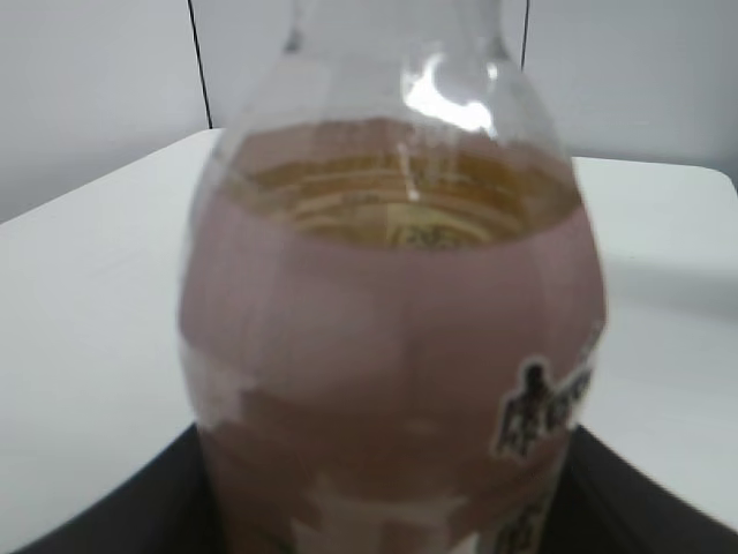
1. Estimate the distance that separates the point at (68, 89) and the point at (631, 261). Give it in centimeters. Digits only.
46.7
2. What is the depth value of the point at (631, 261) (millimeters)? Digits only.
341
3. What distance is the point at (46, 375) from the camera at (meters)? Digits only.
0.256
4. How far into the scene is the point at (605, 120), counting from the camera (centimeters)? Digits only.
49.5
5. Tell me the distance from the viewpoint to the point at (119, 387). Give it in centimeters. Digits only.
24.8
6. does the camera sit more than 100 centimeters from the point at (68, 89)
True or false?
false
